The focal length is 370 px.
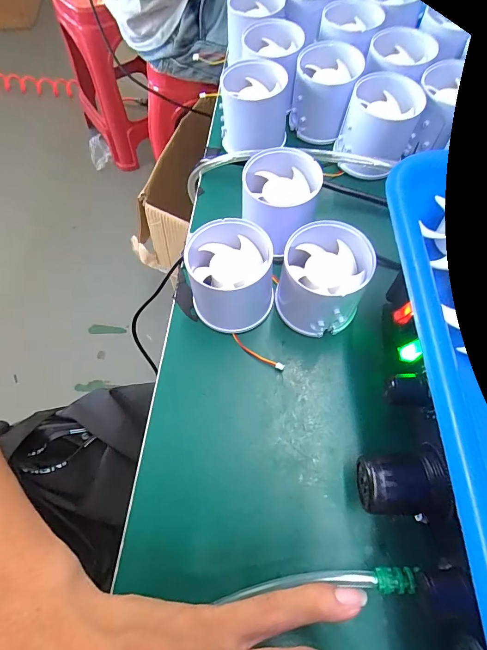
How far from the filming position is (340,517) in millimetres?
199

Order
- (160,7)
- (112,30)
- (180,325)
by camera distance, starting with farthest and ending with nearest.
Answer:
1. (112,30)
2. (160,7)
3. (180,325)

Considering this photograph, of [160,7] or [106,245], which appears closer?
[160,7]

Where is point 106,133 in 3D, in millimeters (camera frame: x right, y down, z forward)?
(-494, -690, 1319)

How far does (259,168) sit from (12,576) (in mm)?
259

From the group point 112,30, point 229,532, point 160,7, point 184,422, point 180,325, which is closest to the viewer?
point 229,532

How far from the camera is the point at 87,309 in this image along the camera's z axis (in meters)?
2.129

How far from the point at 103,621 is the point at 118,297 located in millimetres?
2050

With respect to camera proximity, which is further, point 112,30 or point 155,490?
point 112,30

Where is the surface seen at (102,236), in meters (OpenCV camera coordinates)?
(-0.718, -0.454, 1.868)

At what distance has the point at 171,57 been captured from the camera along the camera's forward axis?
77.1 cm

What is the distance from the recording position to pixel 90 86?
1337 millimetres

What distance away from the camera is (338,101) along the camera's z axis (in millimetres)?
280

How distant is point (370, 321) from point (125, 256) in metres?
1.856

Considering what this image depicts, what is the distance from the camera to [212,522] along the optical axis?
0.667 ft

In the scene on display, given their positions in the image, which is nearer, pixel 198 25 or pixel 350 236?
pixel 350 236

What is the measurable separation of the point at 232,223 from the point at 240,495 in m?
0.160

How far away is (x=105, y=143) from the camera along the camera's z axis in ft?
4.508

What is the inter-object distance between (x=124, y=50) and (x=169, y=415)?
1.407m

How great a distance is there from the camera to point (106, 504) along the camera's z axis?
0.324 meters

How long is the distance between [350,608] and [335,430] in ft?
0.281

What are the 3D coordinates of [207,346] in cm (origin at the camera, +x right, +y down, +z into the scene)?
(-2.4, 1.4, 24.6)

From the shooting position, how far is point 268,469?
0.212 metres
